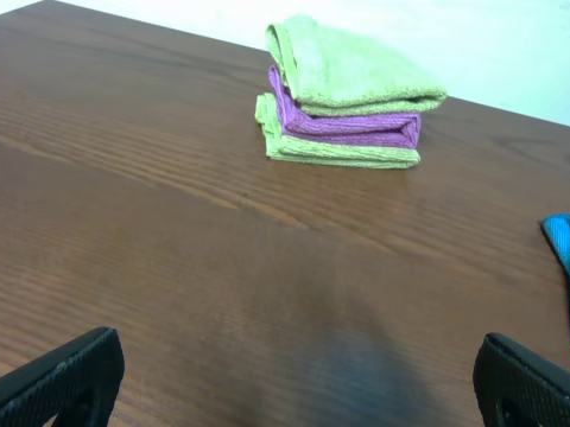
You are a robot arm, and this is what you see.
1. Is the spot at (441, 177) nearer the camera than the spot at (296, 96) is?
A. No B. Yes
A
2. Relative to the camera, is the spot at (134, 40) nearer than the spot at (443, 167)?
A. Yes B. No
B
3. What's the depth of the spot at (23, 48) in this frame?
A. 0.254 m B. 0.971 m C. 0.130 m D. 0.497 m
D
4. Which of the two, the spot at (127, 139) or the spot at (443, 147), is further from the camera?
A. the spot at (443, 147) B. the spot at (127, 139)
A
5. What's the distance between the spot at (134, 40) and the spot at (443, 167)?
A. 0.256 m B. 0.457 m
B
